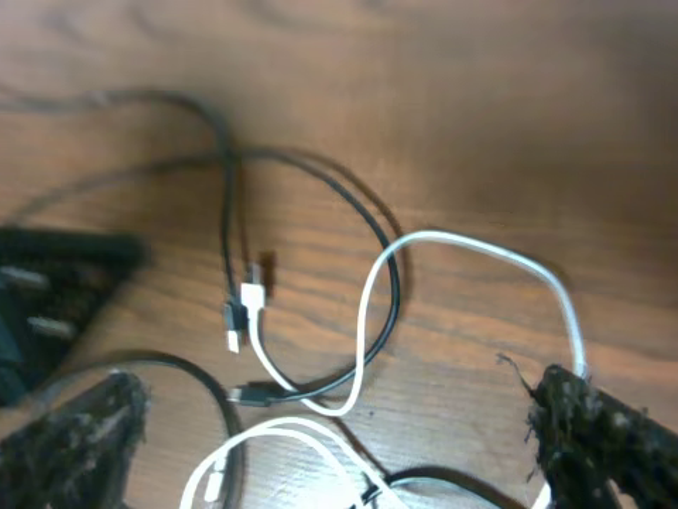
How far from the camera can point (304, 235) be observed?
293 millimetres

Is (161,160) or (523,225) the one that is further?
(161,160)

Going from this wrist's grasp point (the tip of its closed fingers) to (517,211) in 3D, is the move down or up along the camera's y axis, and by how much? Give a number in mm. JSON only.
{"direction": "up", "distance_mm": 59}

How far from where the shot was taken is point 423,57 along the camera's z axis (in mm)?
295

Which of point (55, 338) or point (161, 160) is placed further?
point (161, 160)

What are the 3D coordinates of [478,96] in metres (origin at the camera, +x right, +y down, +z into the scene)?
(0.084, -0.096, 0.280)

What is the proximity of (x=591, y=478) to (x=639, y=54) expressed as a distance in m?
0.26

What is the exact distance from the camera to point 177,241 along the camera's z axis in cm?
31.9

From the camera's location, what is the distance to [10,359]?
157mm

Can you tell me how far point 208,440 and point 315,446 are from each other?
0.07 meters

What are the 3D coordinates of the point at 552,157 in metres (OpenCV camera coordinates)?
(0.120, -0.055, 0.260)

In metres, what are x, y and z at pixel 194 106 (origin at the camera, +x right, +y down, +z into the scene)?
(-0.109, -0.111, 0.340)

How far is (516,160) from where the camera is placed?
0.27 m

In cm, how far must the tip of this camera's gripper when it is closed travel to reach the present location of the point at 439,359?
17.2

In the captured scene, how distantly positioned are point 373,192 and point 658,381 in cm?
17.8

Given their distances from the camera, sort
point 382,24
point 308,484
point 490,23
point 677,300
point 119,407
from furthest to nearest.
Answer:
point 382,24, point 490,23, point 308,484, point 677,300, point 119,407

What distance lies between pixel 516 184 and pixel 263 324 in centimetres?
17.3

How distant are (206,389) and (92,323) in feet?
0.37

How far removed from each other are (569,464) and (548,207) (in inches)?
7.67

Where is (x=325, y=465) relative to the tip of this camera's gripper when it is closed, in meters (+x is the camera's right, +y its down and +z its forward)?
(-0.005, 0.086, 0.165)

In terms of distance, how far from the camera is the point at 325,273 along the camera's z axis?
28.4 cm

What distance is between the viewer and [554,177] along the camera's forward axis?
0.26 metres

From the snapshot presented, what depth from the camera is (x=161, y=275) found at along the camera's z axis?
0.32 metres

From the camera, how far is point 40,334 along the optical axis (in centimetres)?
16.8

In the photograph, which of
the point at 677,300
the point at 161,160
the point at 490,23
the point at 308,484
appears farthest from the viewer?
the point at 161,160

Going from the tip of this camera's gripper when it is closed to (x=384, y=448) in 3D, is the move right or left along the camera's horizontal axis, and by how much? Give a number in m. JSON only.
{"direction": "right", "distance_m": 0.028}
